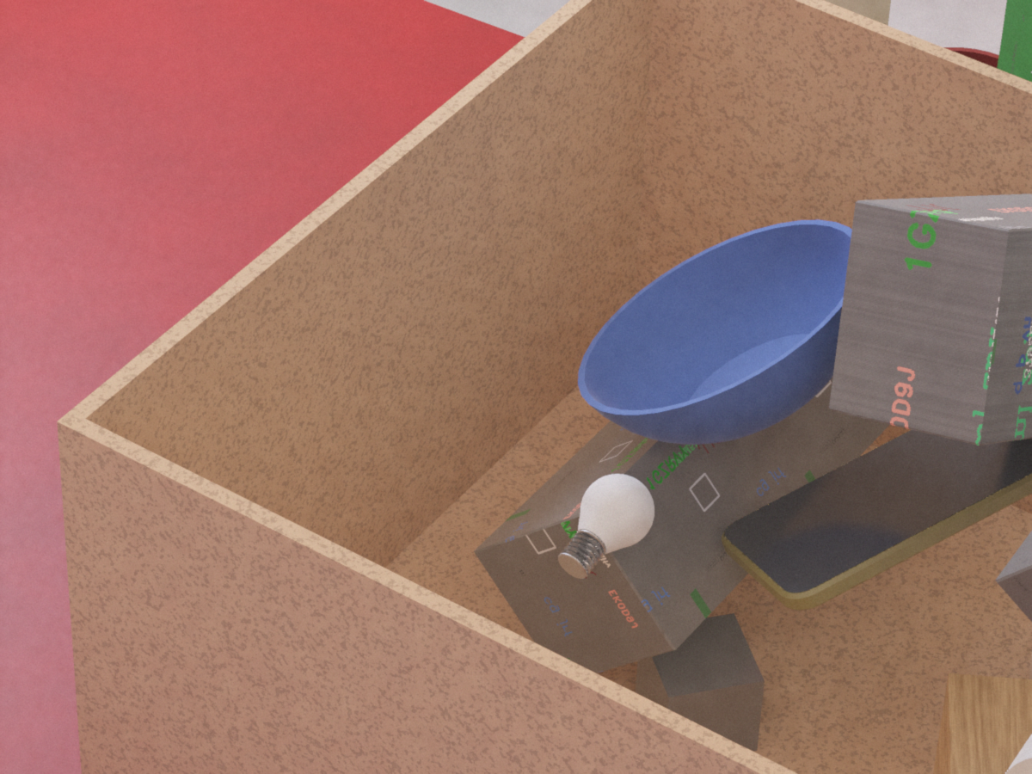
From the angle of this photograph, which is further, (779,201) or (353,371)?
(779,201)

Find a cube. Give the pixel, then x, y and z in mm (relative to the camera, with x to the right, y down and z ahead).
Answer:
[709,681], at (79, 119, 1466)

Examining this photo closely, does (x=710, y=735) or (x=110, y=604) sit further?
(x=110, y=604)

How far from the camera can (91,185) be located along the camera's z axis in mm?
1778

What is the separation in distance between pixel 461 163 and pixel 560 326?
0.163 meters

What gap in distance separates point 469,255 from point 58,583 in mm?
230

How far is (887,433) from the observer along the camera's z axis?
1635 millimetres

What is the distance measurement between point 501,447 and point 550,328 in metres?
0.058

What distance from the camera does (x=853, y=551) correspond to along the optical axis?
141.1 cm

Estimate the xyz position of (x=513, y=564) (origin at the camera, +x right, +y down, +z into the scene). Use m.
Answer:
(-0.001, 0.072, 1.460)

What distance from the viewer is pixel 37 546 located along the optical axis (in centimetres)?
157.9

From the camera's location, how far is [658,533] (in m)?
1.441

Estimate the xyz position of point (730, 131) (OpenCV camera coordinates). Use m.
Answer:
(0.094, -0.113, 1.591)

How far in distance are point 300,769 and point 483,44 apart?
0.632 meters

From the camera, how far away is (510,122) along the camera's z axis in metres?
1.505

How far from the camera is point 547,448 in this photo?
64.33 inches

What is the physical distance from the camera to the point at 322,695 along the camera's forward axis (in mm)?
1305

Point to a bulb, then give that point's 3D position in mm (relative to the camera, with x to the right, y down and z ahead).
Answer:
(608, 522), at (36, 52, 1396)
